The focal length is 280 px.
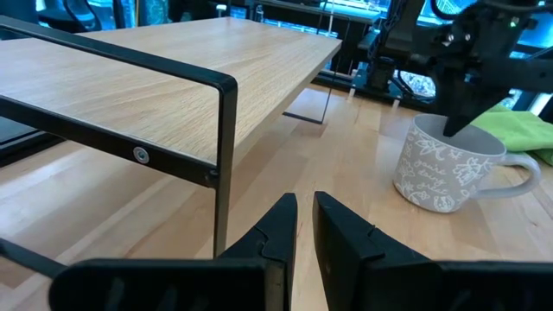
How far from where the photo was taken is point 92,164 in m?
0.34

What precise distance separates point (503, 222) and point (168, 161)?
0.43 m

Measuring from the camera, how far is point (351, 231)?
0.233 feet

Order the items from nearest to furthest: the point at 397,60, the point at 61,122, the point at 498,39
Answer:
the point at 61,122 < the point at 498,39 < the point at 397,60

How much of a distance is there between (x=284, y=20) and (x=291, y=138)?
79.9cm

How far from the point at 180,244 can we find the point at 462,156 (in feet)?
1.02

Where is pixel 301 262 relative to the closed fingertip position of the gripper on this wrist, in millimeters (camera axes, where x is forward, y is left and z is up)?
(158, -11, -80)

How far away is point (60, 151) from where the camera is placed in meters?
0.35

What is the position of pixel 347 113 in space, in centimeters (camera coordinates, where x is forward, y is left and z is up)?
(60.9, -14.9, 9.8)

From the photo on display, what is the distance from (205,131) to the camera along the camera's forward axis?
0.14 meters

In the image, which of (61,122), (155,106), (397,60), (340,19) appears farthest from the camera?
(340,19)

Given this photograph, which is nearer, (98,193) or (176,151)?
(176,151)

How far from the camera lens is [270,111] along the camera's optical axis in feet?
0.58

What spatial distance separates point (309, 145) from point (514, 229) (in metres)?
0.30

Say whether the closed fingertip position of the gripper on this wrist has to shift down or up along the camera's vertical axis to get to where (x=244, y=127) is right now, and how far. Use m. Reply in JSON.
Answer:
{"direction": "up", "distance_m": 0.036}

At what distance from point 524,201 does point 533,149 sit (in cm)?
18.6

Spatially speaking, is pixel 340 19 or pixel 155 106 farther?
pixel 340 19

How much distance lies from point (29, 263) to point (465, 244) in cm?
42.5

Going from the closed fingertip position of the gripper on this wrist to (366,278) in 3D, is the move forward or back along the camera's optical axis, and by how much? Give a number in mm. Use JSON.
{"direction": "back", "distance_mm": 52}

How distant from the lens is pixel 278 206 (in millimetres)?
90

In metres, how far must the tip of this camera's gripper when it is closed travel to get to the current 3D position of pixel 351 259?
0.05

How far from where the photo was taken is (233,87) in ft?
0.33

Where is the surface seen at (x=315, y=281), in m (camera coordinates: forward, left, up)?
(0.252, -0.033, -0.111)

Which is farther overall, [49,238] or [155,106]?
[49,238]

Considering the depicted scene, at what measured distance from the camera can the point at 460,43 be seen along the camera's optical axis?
1.077 feet

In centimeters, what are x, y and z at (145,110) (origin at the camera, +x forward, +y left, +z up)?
(14.5, 6.9, 2.5)

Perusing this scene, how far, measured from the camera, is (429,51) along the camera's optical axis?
1.117ft
